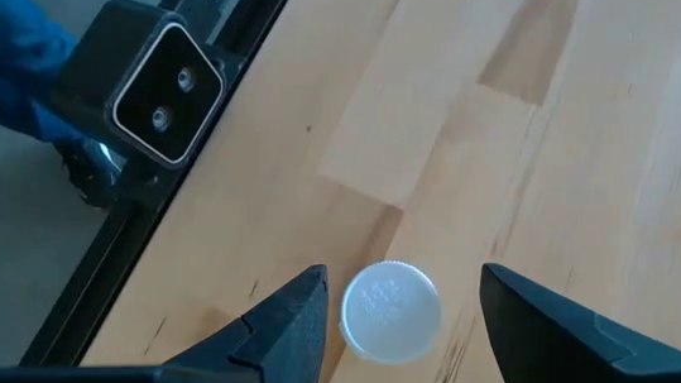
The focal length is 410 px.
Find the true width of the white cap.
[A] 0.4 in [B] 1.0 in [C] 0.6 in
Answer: B
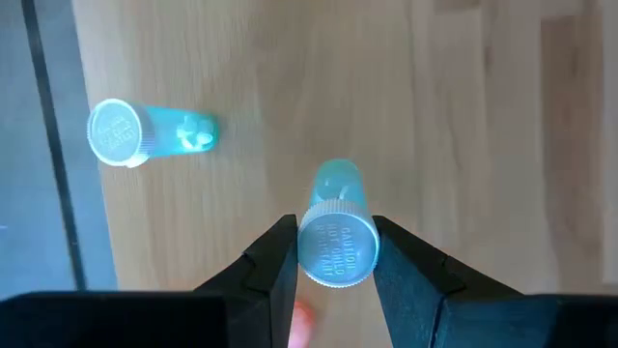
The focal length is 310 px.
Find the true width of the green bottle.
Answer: 1.0 in
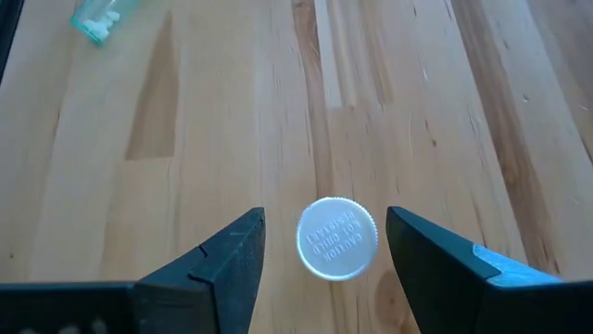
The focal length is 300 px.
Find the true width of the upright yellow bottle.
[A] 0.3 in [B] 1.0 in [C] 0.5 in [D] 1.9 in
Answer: B
